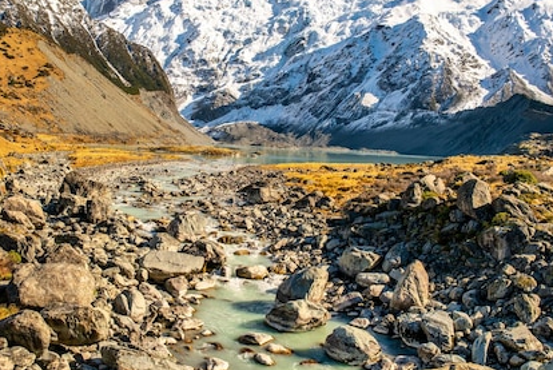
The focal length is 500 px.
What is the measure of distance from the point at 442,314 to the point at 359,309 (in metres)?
4.35

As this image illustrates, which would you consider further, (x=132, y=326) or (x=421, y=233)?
(x=421, y=233)

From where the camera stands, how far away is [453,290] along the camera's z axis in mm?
23834

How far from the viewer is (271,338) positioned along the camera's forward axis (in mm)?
20300

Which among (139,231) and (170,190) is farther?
(170,190)

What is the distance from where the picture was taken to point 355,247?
98.5 feet

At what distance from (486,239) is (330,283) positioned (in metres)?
8.25

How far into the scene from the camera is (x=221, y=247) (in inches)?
1233

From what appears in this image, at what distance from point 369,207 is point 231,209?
15952 mm

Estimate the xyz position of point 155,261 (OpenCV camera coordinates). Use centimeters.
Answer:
(-631, 397, 2618)

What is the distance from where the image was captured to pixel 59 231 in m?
31.4

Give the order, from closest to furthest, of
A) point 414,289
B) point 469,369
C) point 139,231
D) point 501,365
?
point 469,369, point 501,365, point 414,289, point 139,231

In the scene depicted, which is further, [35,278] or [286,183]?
[286,183]

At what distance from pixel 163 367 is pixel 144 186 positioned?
49.3m

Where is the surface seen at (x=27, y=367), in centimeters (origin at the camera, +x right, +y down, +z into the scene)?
(-714, 524, 1441)

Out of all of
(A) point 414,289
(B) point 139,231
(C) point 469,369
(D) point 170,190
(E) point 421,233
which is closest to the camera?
(C) point 469,369

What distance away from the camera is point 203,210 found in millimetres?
48522

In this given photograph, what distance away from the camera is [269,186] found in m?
56.7

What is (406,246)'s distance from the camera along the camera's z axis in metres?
29.4

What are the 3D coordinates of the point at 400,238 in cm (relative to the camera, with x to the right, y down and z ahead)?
(775, 335, 3178)

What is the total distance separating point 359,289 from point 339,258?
3067 mm

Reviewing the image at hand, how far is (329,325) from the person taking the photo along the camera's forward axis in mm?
22011

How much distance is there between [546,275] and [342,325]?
910 centimetres
